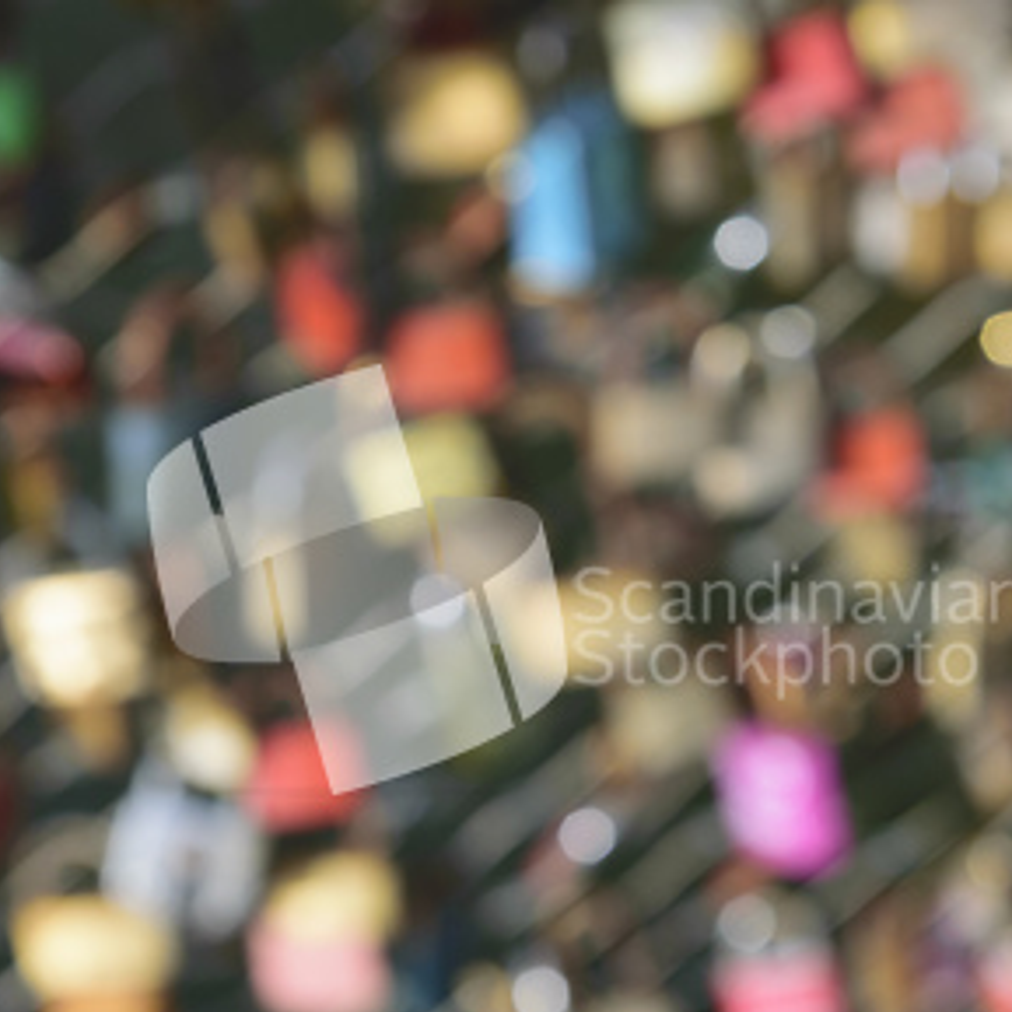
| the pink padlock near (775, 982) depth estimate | 33 inches. |
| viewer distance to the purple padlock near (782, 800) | 33 inches. |
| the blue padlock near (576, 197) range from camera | 29 inches. |
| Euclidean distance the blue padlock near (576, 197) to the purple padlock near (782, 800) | 8 inches. |
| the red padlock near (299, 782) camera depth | 31 inches. |
